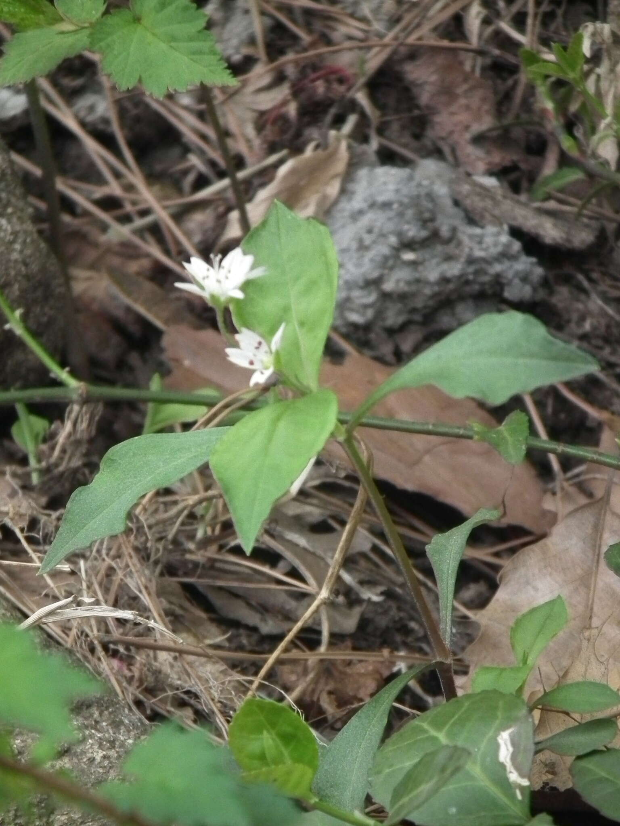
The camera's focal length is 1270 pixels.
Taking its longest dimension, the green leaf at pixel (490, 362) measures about 36 mm.
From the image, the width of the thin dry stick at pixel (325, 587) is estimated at 2 mm.
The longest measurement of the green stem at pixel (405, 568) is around 48 mm.
